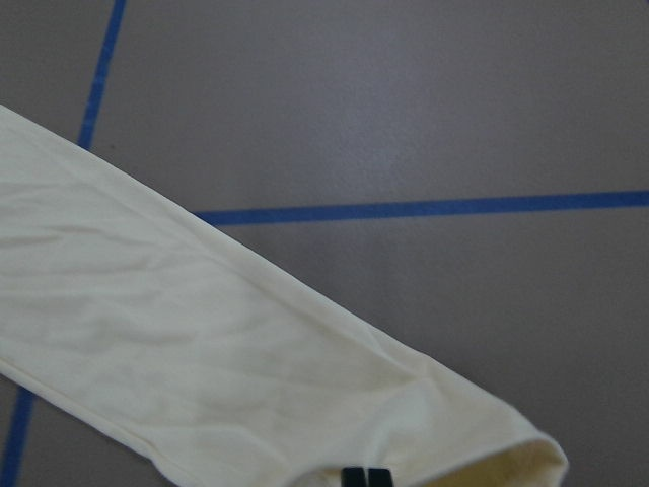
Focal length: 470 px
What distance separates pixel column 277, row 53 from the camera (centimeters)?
Approximately 34 centimeters.
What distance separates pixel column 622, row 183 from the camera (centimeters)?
Approximately 28 centimeters.
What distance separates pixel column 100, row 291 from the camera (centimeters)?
Approximately 27 centimeters.
